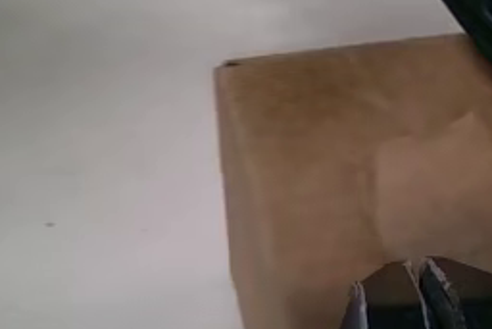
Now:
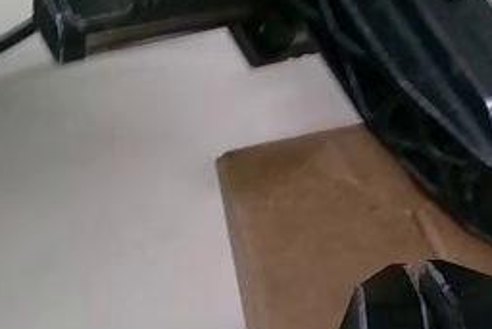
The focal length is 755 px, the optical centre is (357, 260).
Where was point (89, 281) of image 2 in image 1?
[54, 220]
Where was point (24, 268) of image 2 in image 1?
out of view
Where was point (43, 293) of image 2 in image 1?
[0, 231]
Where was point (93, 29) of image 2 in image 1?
moved
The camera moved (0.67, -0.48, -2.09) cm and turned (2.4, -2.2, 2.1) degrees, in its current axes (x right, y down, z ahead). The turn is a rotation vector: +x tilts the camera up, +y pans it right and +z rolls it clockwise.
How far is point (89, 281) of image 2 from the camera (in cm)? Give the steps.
In image 1: (54, 220)
Lens distortion: small
Corrected for the turn = (54, 220) rotated by (-2.4, 2.2, -2.1) degrees = (87, 262)
Disparity in y = 262 - 281 = -19 px
Pixels from centre = 262 - 260 = 2 px
Depth = (focal length * move down - pixels from centre * move ahead) / disparity = (755 * (-0.48) - 2 * (-2.09)) / (-19) = (-362.4 - (-4.18)) / (-19) = -358.22 / (-19) = 18.9 cm
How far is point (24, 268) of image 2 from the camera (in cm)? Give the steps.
In image 1: out of view, so can't triangulate
Depth ~ 19.6 cm
